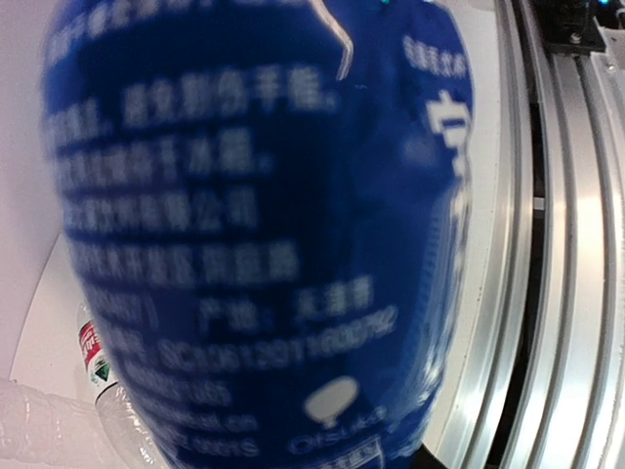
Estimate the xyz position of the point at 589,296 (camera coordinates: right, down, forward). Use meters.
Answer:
(0.171, 0.041, 0.151)

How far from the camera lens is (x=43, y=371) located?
0.371 meters

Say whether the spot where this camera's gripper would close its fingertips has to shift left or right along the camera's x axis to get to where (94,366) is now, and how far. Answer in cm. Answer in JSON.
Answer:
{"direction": "left", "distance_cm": 18.5}

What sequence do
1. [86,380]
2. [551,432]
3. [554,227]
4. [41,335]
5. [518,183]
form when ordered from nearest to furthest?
[551,432]
[554,227]
[518,183]
[86,380]
[41,335]

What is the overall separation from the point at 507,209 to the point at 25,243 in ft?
2.421

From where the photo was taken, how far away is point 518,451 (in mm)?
133

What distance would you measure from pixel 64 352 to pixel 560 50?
2.293 feet

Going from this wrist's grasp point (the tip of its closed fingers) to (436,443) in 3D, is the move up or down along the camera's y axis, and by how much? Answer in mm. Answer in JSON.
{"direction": "down", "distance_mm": 73}

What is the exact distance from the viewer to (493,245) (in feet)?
0.649

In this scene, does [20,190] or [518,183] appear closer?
[518,183]

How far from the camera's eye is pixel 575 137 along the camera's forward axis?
19.4 centimetres

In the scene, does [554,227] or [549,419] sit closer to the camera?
[549,419]

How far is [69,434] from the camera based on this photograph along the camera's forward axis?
180mm

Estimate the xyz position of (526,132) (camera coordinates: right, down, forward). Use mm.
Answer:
(180, -80, 228)

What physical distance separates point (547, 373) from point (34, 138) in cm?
78.0

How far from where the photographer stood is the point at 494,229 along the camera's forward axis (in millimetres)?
202

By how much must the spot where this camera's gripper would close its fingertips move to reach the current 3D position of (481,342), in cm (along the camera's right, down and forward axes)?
(10.4, 1.6, 8.3)

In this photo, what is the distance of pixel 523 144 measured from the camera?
22.4 centimetres

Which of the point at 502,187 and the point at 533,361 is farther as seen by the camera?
the point at 502,187

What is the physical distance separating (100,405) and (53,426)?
0.046 metres

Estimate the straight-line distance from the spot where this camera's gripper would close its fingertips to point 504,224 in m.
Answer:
0.181

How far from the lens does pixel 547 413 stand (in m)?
0.136

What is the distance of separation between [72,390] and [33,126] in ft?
1.572

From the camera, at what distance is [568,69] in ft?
0.719

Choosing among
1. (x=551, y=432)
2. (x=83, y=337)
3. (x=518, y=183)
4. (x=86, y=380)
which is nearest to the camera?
(x=551, y=432)

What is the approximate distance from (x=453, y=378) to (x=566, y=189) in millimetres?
153

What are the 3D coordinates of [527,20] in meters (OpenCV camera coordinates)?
(0.244, -0.234, 0.266)
